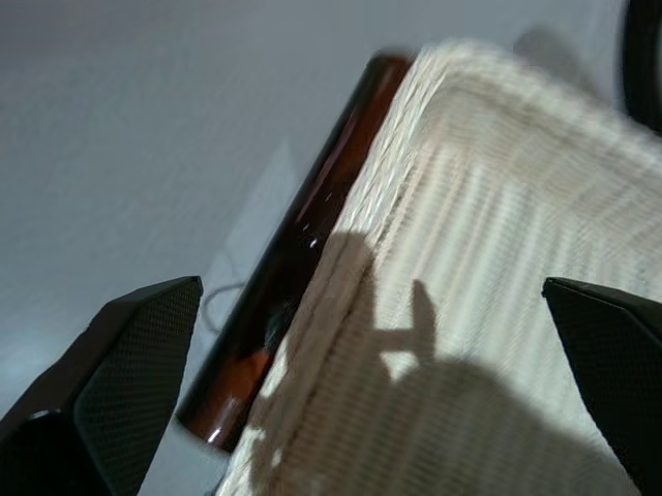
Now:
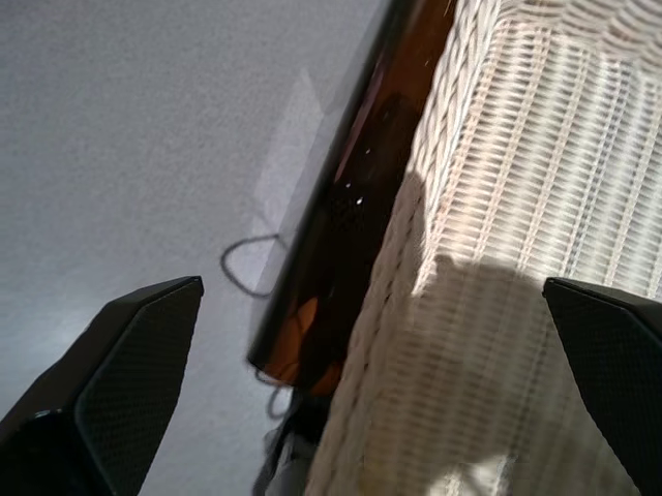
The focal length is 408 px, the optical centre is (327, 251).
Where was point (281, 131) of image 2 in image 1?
[256, 195]
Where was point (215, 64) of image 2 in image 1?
[203, 129]
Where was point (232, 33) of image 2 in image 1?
[222, 104]
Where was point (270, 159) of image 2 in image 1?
[243, 219]
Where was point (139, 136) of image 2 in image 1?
[124, 186]
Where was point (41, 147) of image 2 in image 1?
[31, 186]
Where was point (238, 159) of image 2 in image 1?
[213, 216]
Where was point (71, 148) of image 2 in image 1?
[59, 190]
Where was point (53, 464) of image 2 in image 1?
on the gripper
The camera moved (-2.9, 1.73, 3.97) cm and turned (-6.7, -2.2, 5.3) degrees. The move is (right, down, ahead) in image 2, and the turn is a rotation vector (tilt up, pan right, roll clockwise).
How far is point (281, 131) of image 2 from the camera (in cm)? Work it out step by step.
Same point in image 1: (256, 195)
Lens distortion: small
Corrected for the turn = (256, 195) rotated by (6.7, 2.2, -5.3) degrees = (263, 152)
Shift in y = 152 - 131 = 21 px
Pixels from centre = 152 - 251 = -99 px
Depth = (focal length * move down - pixels from centre * move ahead) / shift = (408 * 1.73 - (-99) * 3.97) / 21 = (705.84 - (-393.03)) / 21 = 1098.87 / 21 = 52.3 cm
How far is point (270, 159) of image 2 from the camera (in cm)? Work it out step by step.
Same point in image 1: (243, 219)
Lens distortion: small
Corrected for the turn = (243, 219) rotated by (6.7, 2.2, -5.3) degrees = (253, 178)
Shift in y = 178 - 159 = 19 px
Pixels from centre = 178 - 251 = -73 px
Depth = (focal length * move down - pixels from centre * move ahead) / shift = (408 * 1.73 - (-73) * 3.97) / 19 = (705.84 - (-289.81)) / 19 = 995.65 / 19 = 52.4 cm
